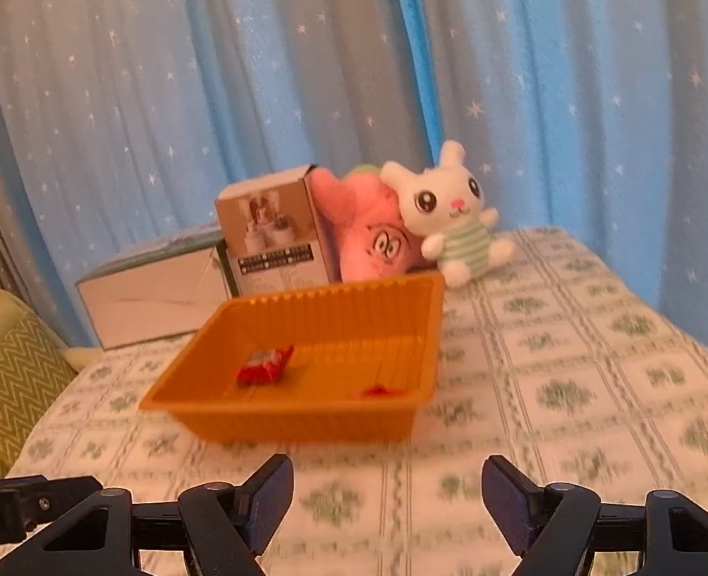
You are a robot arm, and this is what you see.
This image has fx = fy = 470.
how far away is the zigzag cushion at pixel (4, 382) from the red snack packet at pixel (264, 366)
approx. 105 cm

does the camera sit more than 200 cm from the surface at (0, 352)
Yes or no?
no

Please determine how far apart the surface at (521, 304) and the surface at (351, 302) are.
approx. 20 cm

dist the surface at (631, 530) to the surface at (26, 349)?
approx. 147 cm

does the red snack packet at pixel (264, 366) sit further than 80 cm away from the lens
Yes or no?
no

i need the depth for the surface at (521, 304)
approx. 54 cm

